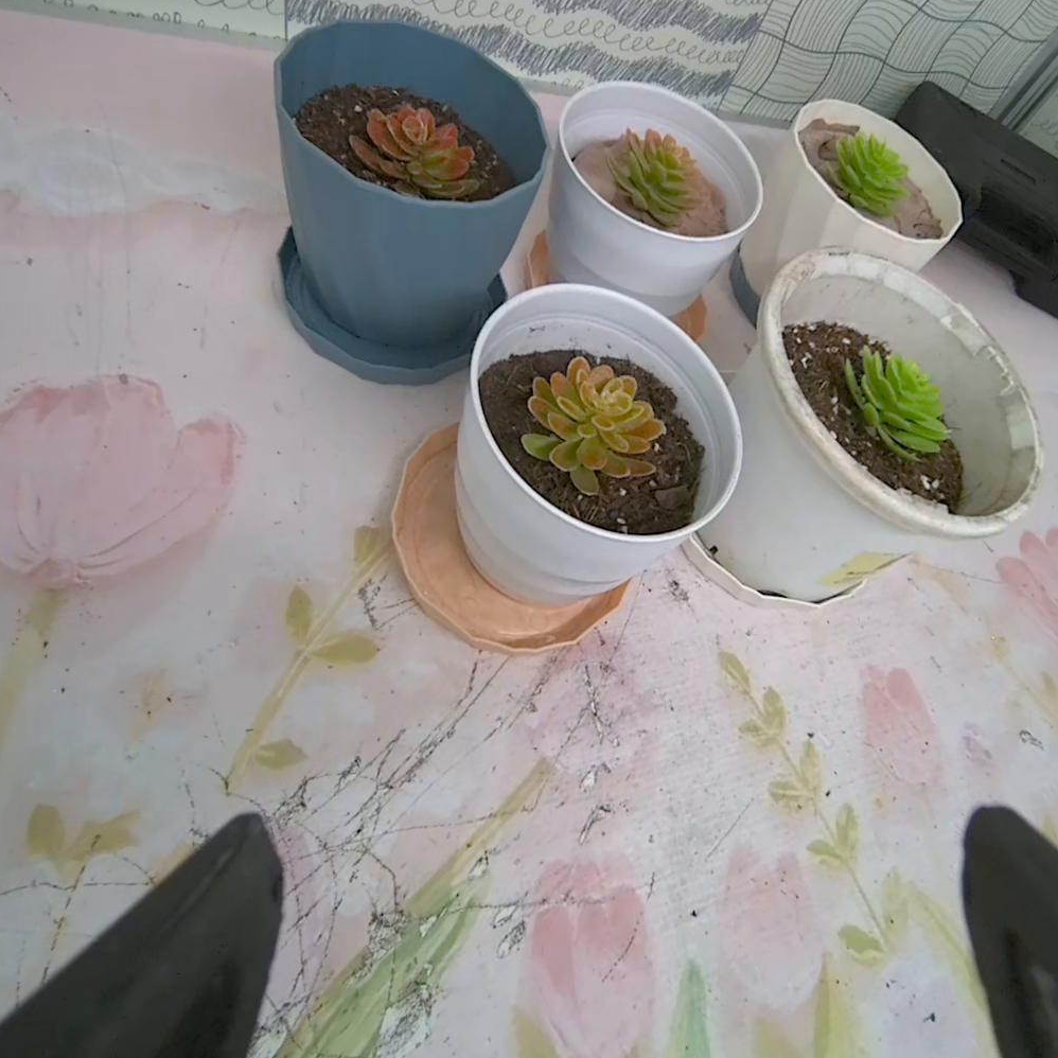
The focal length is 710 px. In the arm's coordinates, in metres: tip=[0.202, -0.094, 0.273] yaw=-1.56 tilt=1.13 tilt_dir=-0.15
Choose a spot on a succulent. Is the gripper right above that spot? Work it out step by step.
Succulent: at (582, 403)
Spot straight below the gripper: (417, 960)
Gap right in the image ≈ 0.028 m
Gap up in the image ≈ 0.188 m
Image right, in the arm's axes = (cos(yaw), sin(yaw)) = (cos(-1.56), sin(-1.56)) = (0.011, -1.000)
Image up, in the arm's axes = (-sin(yaw), cos(yaw)) = (1.000, 0.011)
Move = gap right × image right + gap up × image up = 0.028 × (0.011, -1.000) + 0.188 × (1.000, 0.011) = (0.188, -0.026) m
Target = tip + move = (0.202, -0.094) + (0.188, -0.026) = (0.390, -0.120) m
Distance to move = √(0.188² + (-0.026)²) = 0.190 m
Lined up (within 0.02 m)? 0.190 ≥ 0.02, so no
